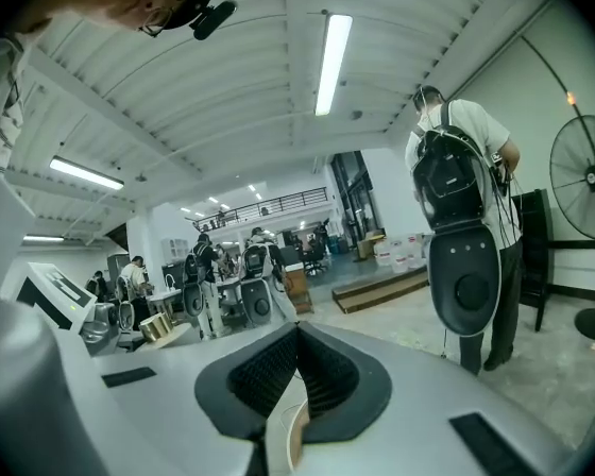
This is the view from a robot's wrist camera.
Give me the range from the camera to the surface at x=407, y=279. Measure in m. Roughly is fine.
2.25 m.
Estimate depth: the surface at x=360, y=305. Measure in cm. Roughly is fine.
200 cm.
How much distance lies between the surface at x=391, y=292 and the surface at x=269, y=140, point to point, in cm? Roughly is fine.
301 cm.
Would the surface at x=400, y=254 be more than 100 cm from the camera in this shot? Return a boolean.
True
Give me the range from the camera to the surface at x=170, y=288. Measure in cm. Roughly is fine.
243 cm.
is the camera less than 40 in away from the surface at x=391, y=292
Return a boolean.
False
